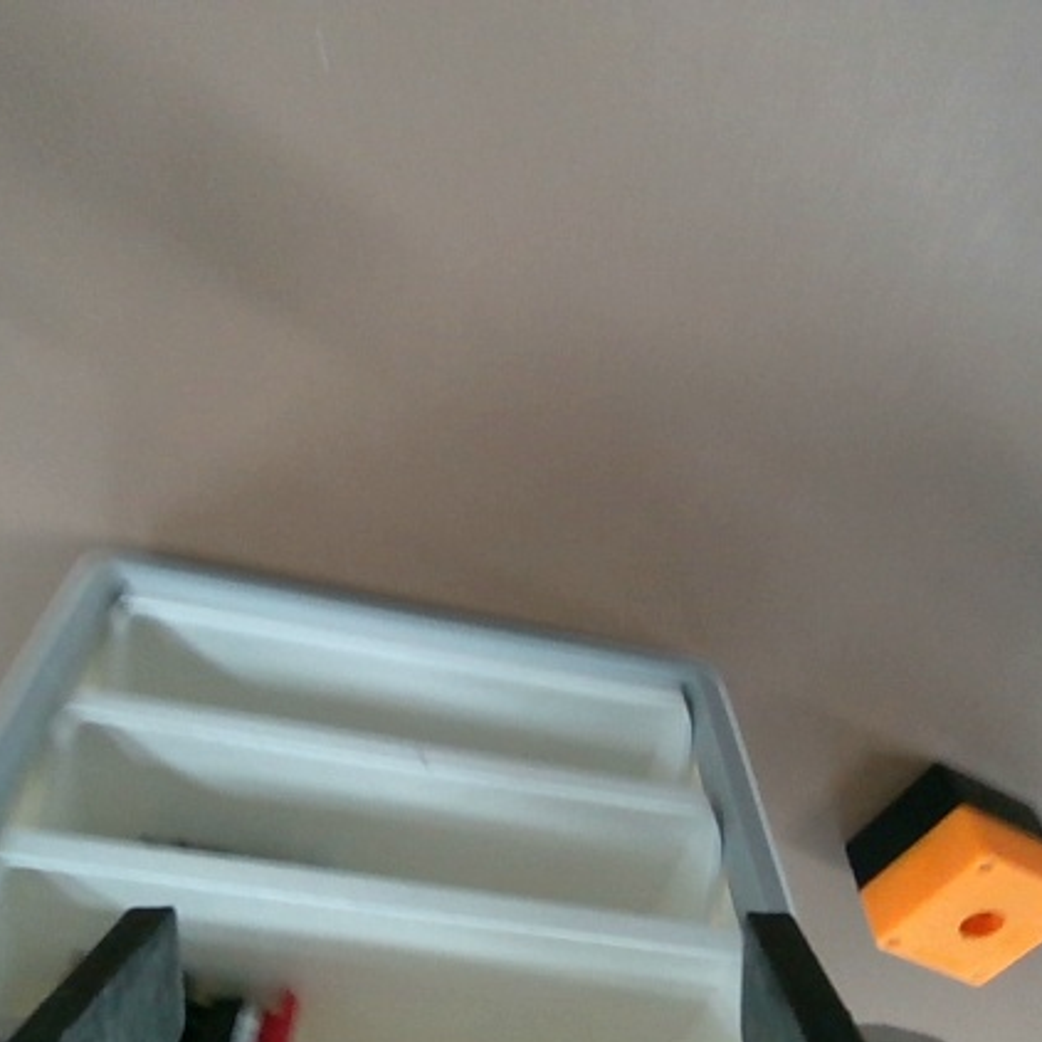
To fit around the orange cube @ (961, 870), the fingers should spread 10.6 cm.
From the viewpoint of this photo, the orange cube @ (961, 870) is 44.8 cm away.
